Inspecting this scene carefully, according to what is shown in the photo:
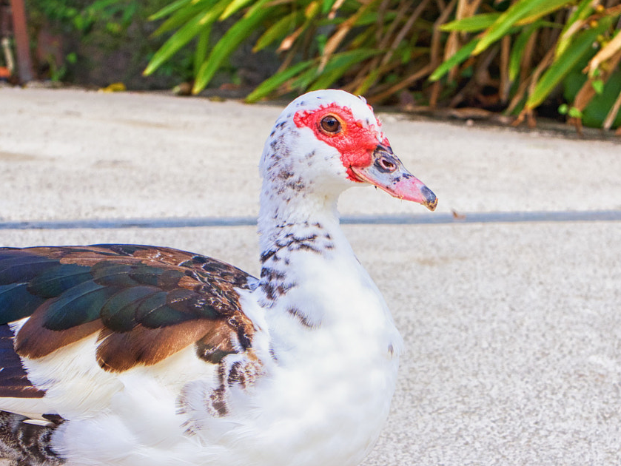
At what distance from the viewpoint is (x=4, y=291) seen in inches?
84.2

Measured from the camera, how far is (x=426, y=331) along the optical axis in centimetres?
361

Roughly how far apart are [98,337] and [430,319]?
70.8 inches

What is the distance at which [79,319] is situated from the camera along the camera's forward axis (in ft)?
6.68

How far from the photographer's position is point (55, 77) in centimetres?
1041

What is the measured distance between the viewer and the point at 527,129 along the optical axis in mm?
7372

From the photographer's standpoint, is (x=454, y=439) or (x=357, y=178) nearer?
(x=357, y=178)

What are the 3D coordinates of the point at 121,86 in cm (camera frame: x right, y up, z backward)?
(-125, 97, -996)

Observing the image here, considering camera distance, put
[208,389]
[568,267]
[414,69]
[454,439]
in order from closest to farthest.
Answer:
[208,389] < [454,439] < [568,267] < [414,69]

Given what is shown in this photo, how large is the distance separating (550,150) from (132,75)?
14.1 feet

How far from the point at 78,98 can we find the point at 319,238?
686cm

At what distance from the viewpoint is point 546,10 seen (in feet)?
22.3

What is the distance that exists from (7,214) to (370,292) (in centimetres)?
279

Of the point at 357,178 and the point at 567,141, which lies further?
the point at 567,141

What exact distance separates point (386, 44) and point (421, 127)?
0.87 metres

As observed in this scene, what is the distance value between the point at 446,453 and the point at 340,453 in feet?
2.60

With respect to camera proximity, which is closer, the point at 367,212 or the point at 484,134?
the point at 367,212

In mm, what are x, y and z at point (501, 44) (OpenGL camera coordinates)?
(1005, 991, -7821)

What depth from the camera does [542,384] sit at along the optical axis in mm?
3201

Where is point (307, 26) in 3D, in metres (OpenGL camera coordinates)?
(-0.01, 1.11, -8.03)

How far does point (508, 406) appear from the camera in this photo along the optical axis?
9.99ft

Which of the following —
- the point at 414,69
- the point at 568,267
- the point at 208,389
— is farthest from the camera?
the point at 414,69

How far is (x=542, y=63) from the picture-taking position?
7.34 m
